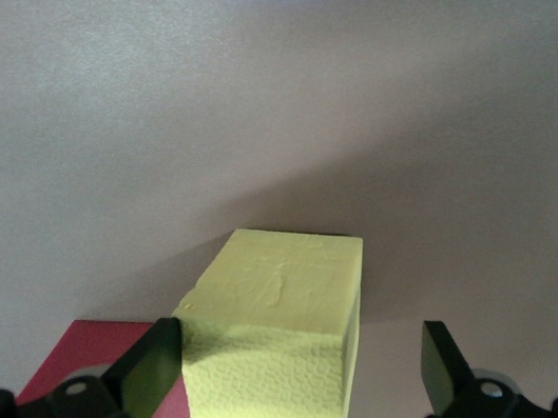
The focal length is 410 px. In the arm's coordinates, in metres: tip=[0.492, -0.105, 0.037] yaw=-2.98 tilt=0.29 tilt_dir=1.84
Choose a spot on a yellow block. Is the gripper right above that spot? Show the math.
Yellow block: at (269, 319)
Going straight down, the gripper lands at: (302, 342)
Offset right in the image ≈ -0.010 m
Offset up in the image ≈ 0.023 m
Image right, in the arm's axes = (cos(yaw), sin(yaw)) = (cos(-2.98), sin(-2.98)) = (-0.987, -0.161)
Image up, in the arm's axes = (-sin(yaw), cos(yaw)) = (0.161, -0.987)
Move = offset right × image right + offset up × image up = -0.010 × (-0.987, -0.161) + 0.023 × (0.161, -0.987) = (0.014, -0.021) m
Goal = tip + move = (0.492, -0.105) + (0.014, -0.021) = (0.506, -0.126) m
Length of the move = √(0.014² + (-0.021)²) = 0.025 m
Lined up (within 0.02 m)? 0.025 ≥ 0.02, so no
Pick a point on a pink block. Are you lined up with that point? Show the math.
Pink block: at (91, 343)
Going straight down, the gripper lands at: (302, 342)
Offset right in the image ≈ -0.109 m
Offset up in the image ≈ -0.027 m
Image right, in the arm's axes = (cos(yaw), sin(yaw)) = (cos(-2.98), sin(-2.98)) = (-0.987, -0.161)
Image up, in the arm's axes = (-sin(yaw), cos(yaw)) = (0.161, -0.987)
Move = offset right × image right + offset up × image up = -0.109 × (-0.987, -0.161) + (-0.027) × (0.161, -0.987) = (0.103, 0.044) m
Goal = tip + move = (0.492, -0.105) + (0.103, 0.044) = (0.595, -0.061) m
Length of the move = √(0.103² + 0.044²) = 0.112 m
Lined up (within 0.02 m)? 0.112 ≥ 0.02, so no
